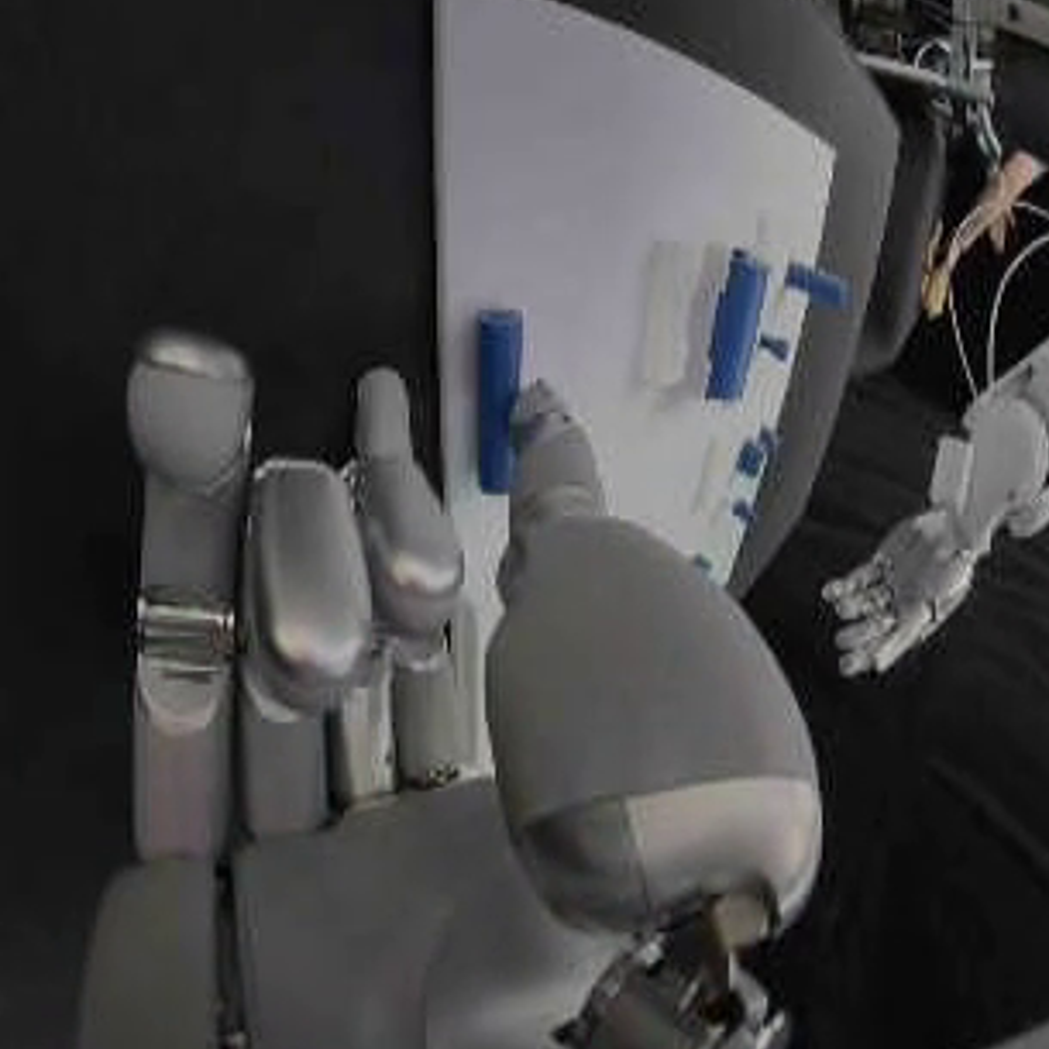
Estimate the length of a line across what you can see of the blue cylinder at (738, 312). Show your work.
True span ~ 5.9 cm
Endpoints: (721, 400), (749, 259)
Apparent span = sqrt((749 - 721)**2 + (400 - 259)**2) = 144 px
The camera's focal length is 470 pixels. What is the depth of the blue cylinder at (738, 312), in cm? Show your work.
Depth = focal length * true span / apparent span = 470 * 5.9 / 144 = 19.3 cm
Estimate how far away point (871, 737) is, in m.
0.766
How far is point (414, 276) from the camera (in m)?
0.130
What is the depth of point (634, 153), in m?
0.154
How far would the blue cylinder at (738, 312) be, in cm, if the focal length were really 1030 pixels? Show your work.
Depth = focal length * true span / apparent span = 1030 * 5.9 / 144 = 42.2 cm
